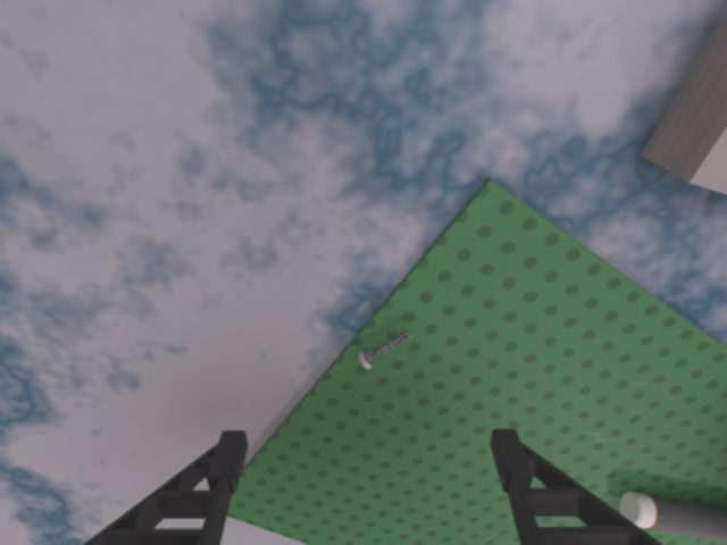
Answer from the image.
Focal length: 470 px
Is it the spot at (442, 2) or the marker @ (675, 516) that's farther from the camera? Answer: the marker @ (675, 516)
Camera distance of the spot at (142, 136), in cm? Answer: 14.4 cm
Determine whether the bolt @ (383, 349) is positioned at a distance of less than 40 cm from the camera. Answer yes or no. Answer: yes
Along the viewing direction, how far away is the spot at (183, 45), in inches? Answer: 5.2 in
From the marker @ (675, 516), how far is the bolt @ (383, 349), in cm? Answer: 17.2 cm
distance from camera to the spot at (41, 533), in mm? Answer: 248 mm
